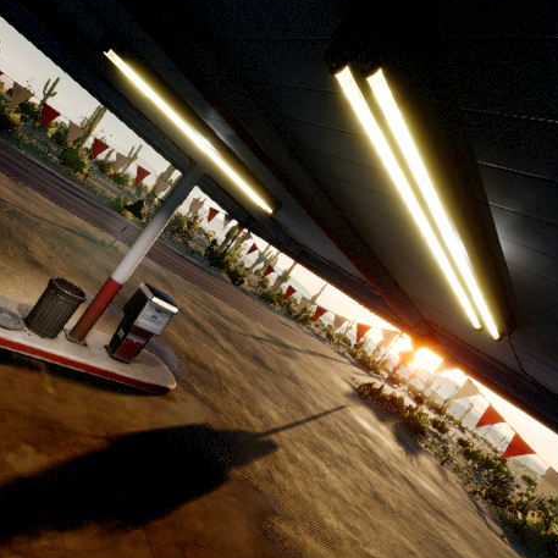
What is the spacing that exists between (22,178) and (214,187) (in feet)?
33.1

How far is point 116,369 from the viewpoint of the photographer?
23.1ft

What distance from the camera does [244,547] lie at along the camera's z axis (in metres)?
5.33

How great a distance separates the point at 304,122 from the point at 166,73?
2093 mm

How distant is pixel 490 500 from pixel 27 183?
2980 cm

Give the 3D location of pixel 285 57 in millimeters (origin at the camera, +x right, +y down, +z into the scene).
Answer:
(23, -1207, 2288)

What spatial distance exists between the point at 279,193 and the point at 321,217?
5.31ft

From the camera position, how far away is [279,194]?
221 inches

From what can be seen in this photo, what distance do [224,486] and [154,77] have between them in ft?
20.0

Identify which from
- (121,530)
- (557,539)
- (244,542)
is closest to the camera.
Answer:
(121,530)

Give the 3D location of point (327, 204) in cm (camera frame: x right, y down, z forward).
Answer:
(48, -73, 406)

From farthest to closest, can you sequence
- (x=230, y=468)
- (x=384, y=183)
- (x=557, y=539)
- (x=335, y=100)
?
(x=557, y=539), (x=230, y=468), (x=384, y=183), (x=335, y=100)

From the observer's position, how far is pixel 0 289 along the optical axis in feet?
23.4

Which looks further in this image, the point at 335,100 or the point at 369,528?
the point at 369,528

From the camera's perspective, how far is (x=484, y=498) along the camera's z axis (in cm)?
2469

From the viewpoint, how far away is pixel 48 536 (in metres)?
3.44

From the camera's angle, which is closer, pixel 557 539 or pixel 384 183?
pixel 384 183

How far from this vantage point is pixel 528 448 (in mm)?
5210

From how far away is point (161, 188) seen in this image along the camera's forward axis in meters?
9.03

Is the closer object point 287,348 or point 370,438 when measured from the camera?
point 370,438

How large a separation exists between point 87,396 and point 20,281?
11.7 ft

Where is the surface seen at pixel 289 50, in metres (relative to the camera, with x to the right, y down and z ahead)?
(0.05, -1.19, 2.19)

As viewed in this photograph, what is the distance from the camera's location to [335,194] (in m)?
3.86
